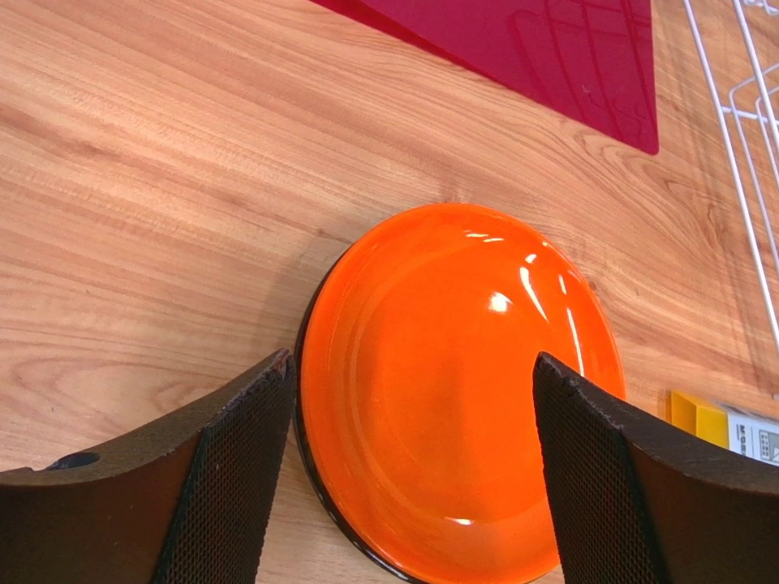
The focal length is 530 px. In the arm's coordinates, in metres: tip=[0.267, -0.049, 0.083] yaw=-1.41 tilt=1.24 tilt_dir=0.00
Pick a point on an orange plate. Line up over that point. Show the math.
Orange plate: pixel (453, 294)
Where the gripper would land: (356, 388)
Gap right in the picture ≈ 0.042 m
Gap up in the picture ≈ 0.043 m
Picture right, in the arm's axes = (cos(yaw), sin(yaw)) = (cos(-1.41), sin(-1.41)) = (0.160, -0.987)
Picture up, in the arm's axes = (-sin(yaw), cos(yaw)) = (0.987, 0.160)
Move = gap right · picture right + gap up · picture up = 0.042 · (0.160, -0.987) + 0.043 · (0.987, 0.160) = (0.049, -0.035) m
New position = tip + move = (0.267, -0.049) + (0.049, -0.035) = (0.316, -0.084) m
Distance to move = √(0.049² + (-0.035)²) = 0.060 m
Lined up before the move (within 0.02 m)? 0.060 ≥ 0.02, so no
